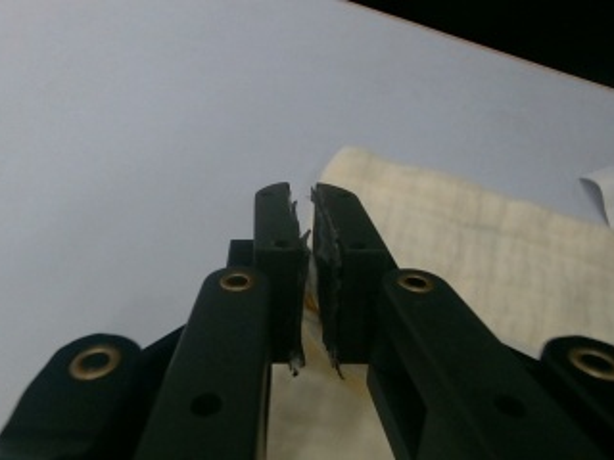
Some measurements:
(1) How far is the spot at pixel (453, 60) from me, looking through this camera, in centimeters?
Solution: 25.4cm.
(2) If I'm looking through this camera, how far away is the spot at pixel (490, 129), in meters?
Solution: 0.221m.
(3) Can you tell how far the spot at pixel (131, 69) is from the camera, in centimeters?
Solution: 23.0cm.
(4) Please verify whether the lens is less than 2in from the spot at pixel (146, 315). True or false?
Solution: False.
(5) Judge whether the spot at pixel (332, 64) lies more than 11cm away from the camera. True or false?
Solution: True.
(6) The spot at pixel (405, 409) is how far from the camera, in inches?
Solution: 2.9in.
